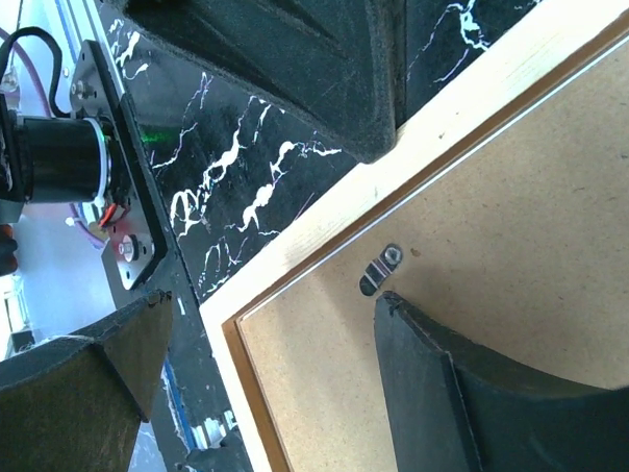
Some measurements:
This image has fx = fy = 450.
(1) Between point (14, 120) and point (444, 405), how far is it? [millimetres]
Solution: 324 mm
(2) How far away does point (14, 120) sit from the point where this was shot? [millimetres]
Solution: 291 mm
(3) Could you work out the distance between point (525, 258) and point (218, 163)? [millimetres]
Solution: 167 mm
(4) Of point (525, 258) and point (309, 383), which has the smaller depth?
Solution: point (525, 258)
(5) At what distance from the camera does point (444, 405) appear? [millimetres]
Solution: 84 mm
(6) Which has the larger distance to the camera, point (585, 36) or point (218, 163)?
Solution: point (218, 163)
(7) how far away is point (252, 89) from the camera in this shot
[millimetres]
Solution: 120 mm
